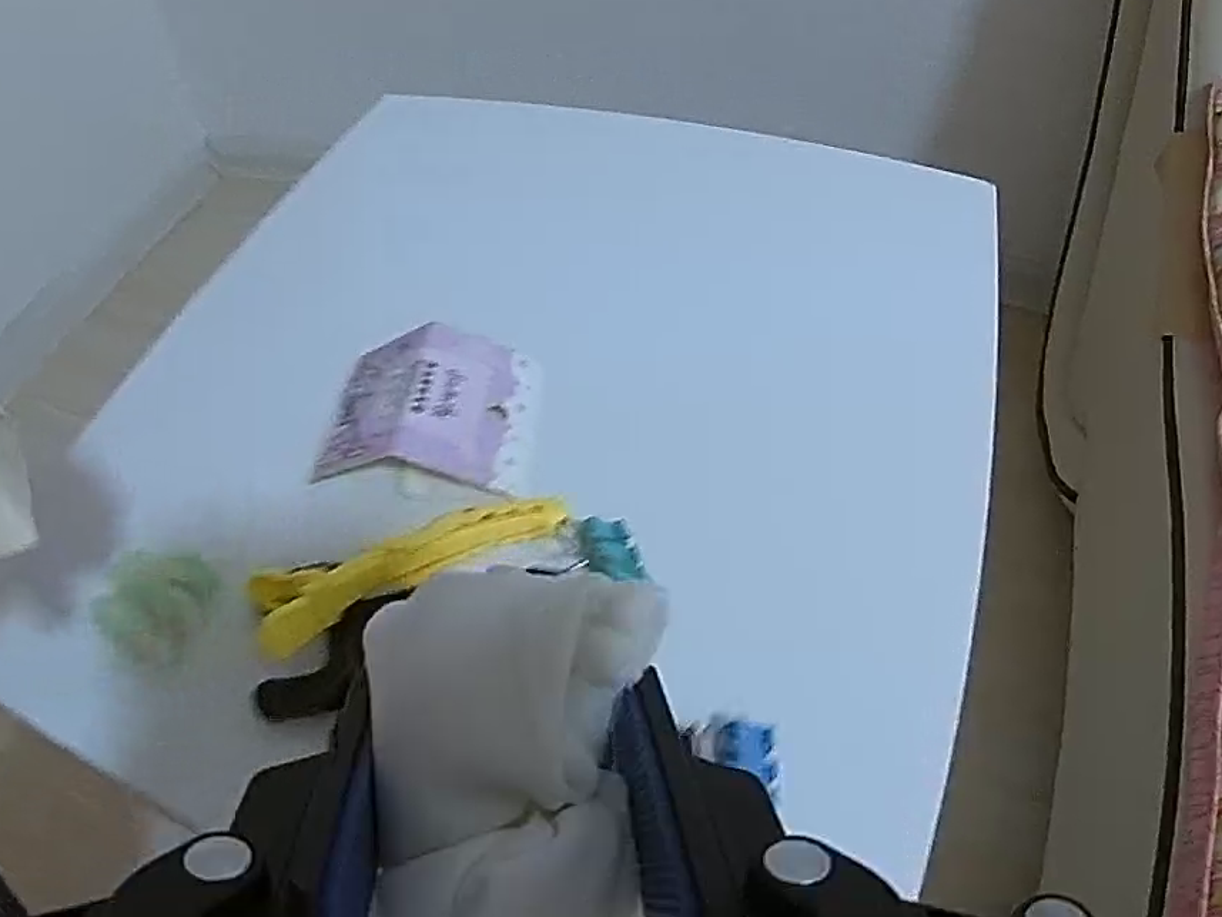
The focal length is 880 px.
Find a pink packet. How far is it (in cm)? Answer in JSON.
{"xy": [435, 414], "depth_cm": 29.9}
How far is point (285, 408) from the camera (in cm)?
33.9
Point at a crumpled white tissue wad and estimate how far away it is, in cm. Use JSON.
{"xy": [499, 799], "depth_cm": 9.5}
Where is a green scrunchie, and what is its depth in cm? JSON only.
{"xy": [157, 606], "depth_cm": 28.7}
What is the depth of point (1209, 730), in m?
0.30
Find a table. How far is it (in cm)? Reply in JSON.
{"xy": [756, 300], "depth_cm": 33.9}
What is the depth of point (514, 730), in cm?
9.6
